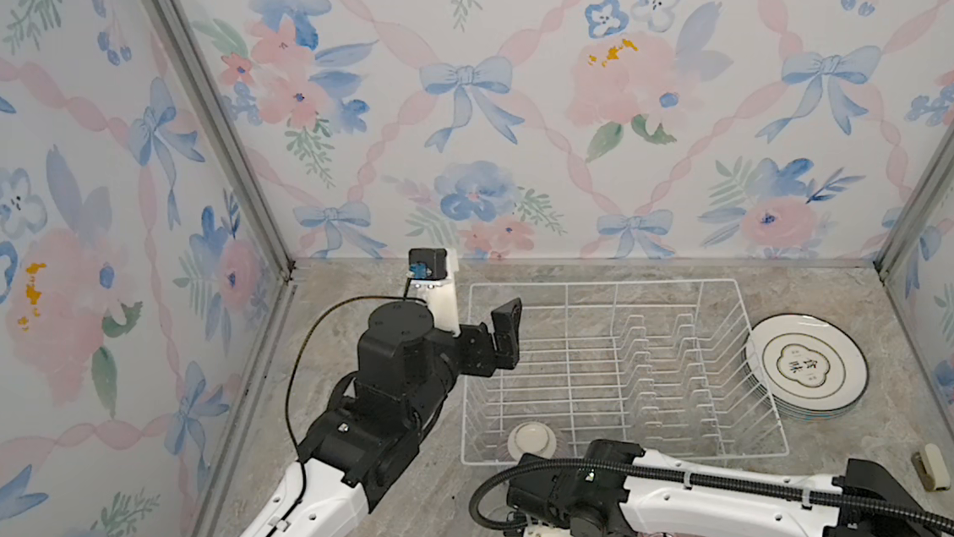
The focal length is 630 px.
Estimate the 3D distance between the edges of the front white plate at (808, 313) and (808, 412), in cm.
18.9
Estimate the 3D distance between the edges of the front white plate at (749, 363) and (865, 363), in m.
0.194
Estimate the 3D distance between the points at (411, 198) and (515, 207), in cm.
19.0
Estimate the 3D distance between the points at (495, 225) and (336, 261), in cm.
32.7
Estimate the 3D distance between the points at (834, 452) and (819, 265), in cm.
41.8
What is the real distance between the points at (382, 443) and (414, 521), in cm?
41.8
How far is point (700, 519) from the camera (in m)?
0.532
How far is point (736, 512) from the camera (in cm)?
50.8
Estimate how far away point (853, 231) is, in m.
1.213
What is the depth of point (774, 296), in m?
1.180
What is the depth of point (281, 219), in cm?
118.8
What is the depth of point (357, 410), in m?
0.580
